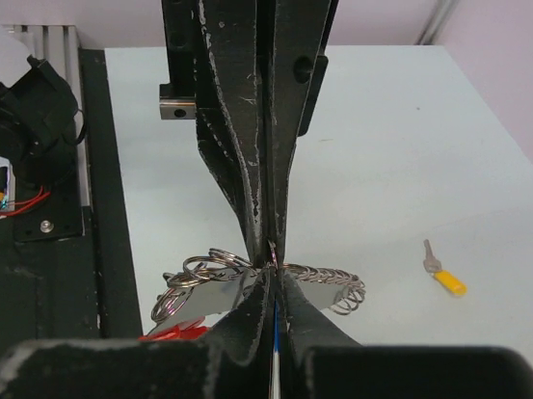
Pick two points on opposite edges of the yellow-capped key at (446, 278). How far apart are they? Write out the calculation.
Real size ≈ 7.0 cm
Edges: (426, 253), (459, 295)
Apparent size = √((459 - 426)² + (295 - 253)²) = 53 px
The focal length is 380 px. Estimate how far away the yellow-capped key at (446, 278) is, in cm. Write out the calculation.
Depth = focal length · real size / apparent size = 380 · 7.0 / 53 = 50.2 cm
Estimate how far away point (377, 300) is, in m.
0.477
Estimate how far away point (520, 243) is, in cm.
57.5
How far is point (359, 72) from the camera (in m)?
0.710
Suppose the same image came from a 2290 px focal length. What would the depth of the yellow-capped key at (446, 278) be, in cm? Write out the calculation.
Depth = focal length · real size / apparent size = 2290 · 7.0 / 53 = 302.5 cm
